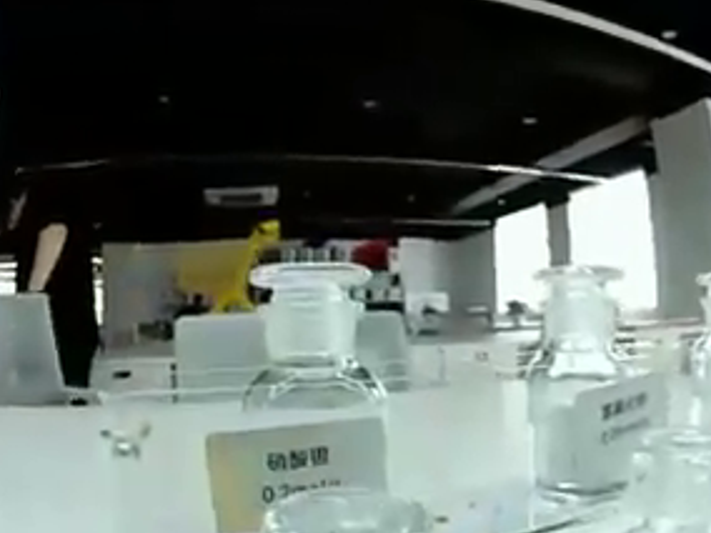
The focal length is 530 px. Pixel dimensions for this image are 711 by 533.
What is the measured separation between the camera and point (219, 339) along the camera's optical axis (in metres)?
0.947

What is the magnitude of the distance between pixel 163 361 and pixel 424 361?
114.7cm

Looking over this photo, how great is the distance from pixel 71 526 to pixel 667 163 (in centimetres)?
479.5

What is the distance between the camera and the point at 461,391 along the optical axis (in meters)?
0.900

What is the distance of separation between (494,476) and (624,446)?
273 mm

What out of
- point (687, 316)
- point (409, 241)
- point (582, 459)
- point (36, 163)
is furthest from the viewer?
point (409, 241)

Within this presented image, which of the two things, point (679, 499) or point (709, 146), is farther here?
point (709, 146)

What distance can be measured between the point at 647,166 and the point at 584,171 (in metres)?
0.686

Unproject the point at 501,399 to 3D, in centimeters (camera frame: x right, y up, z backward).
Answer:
(23.4, -20.8, -80.2)

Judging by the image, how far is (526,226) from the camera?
5517mm

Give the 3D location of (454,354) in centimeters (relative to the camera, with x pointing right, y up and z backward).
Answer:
(45.6, -39.9, -238.6)

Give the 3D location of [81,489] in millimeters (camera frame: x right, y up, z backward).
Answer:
(-234, -184, -376)

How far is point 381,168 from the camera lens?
525.6 cm

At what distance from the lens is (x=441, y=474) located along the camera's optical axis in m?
0.432

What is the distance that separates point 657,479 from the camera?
5.55 inches

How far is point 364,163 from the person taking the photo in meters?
5.227

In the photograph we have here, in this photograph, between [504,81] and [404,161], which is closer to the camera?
[504,81]

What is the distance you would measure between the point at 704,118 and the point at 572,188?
2.008 metres

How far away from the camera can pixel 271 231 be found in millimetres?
2505

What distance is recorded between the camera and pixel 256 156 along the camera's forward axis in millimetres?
4887

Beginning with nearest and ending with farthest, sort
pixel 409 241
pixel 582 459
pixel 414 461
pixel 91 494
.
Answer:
pixel 582 459, pixel 91 494, pixel 414 461, pixel 409 241

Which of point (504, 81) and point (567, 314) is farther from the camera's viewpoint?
point (504, 81)

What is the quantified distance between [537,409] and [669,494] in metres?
0.058
